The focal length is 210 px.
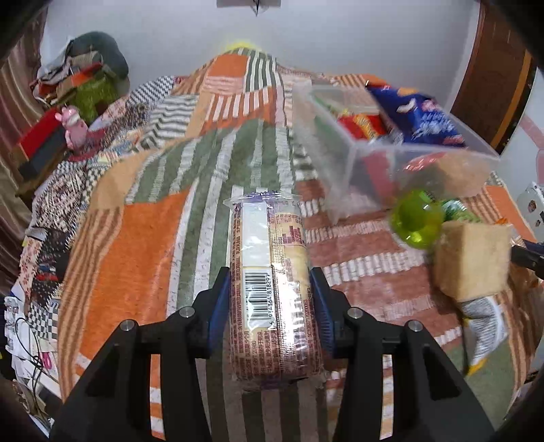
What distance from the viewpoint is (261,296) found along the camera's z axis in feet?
0.32

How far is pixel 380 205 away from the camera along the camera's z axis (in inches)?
6.66

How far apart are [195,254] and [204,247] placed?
10mm

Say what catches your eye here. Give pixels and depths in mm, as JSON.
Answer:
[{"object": "long biscuit sleeve", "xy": [268, 289], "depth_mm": 99}, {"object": "patchwork blanket", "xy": [135, 258], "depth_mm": 165}]

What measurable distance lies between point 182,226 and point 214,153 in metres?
0.10

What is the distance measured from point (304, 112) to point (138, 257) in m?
0.22

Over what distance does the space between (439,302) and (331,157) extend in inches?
5.76

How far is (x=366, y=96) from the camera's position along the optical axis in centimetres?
22.5

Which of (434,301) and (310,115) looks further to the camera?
(310,115)

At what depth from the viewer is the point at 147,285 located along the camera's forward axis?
0.14 m

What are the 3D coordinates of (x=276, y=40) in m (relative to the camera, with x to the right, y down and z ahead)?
(0.023, -1.226, 1.038)

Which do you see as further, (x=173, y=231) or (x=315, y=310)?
(x=173, y=231)

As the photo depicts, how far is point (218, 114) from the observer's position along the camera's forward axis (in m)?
0.43

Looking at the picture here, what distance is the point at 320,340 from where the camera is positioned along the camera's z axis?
0.08m

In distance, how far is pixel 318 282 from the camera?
9.6cm

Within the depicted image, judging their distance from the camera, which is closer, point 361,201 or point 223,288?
point 223,288

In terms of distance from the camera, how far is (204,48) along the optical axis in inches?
39.54

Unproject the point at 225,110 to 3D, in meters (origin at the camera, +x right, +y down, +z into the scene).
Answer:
(-0.113, -0.259, 0.437)
